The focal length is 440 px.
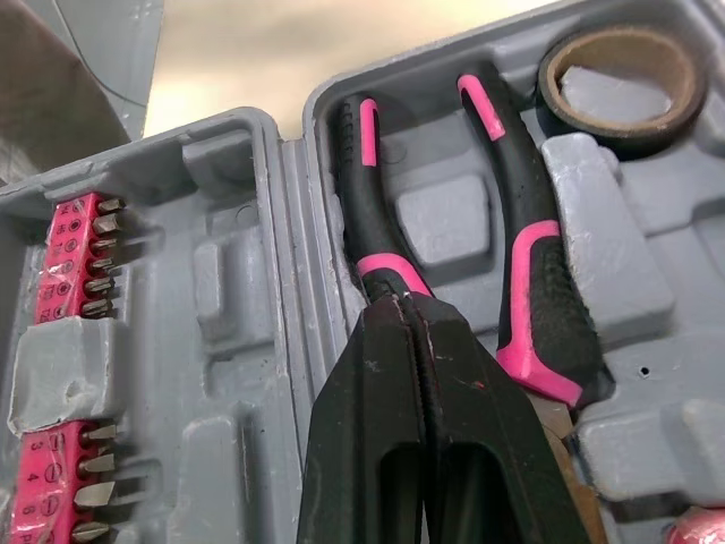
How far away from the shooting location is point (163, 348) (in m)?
0.13

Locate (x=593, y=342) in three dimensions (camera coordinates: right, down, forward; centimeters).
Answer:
(5.0, 1.5, 9.7)

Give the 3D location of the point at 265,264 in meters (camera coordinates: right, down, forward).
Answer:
(-0.029, -0.002, 0.129)

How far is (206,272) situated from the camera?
13.4cm

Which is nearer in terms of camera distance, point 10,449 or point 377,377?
point 377,377

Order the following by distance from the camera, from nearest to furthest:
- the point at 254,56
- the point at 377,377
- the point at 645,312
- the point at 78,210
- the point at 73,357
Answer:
the point at 377,377 → the point at 645,312 → the point at 73,357 → the point at 78,210 → the point at 254,56

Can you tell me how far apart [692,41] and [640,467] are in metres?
0.11

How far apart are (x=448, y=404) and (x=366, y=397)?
0.01 meters

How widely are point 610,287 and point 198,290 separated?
0.11 m

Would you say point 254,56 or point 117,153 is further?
point 254,56

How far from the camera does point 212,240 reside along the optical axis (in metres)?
0.14

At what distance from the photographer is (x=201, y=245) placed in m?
0.14

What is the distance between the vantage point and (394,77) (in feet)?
0.45

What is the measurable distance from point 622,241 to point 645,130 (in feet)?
0.11

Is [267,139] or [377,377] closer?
[377,377]

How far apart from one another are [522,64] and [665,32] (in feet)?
0.13

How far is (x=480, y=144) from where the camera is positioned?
131 mm

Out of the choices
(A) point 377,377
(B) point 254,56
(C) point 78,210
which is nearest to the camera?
(A) point 377,377

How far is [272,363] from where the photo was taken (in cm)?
11.8

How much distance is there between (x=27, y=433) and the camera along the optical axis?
0.12 meters

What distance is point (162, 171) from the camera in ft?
0.50

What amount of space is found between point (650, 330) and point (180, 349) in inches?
4.81

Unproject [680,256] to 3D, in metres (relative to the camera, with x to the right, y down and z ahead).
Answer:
(0.075, -0.004, 0.106)
